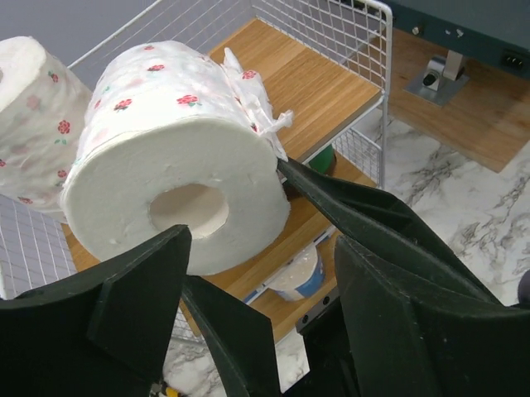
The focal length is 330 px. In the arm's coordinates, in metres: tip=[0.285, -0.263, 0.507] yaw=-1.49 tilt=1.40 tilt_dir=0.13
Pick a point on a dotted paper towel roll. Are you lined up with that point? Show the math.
Dotted paper towel roll: pixel (45, 99)
Going straight down, the gripper lands at: (341, 348)
Gap right in the image ~ -0.139 m
Gap up in the image ~ 0.107 m
Image right, in the arm's axes = (cos(yaw), sin(yaw)) = (cos(-1.49), sin(-1.49)) = (0.081, -0.997)
Image up, in the arm's axes = (-sin(yaw), cos(yaw)) = (0.997, 0.081)
Move = gap right * image right + gap up * image up = -0.139 * (0.081, -0.997) + 0.107 * (0.997, 0.081) = (0.095, 0.147) m
Goal = tip + move = (0.285, -0.263) + (0.095, 0.147) = (0.380, -0.116) m
Distance to move = sqrt(0.095**2 + 0.147**2) = 0.175 m
Lined up (within 0.02 m)? 0.175 >= 0.02, so no
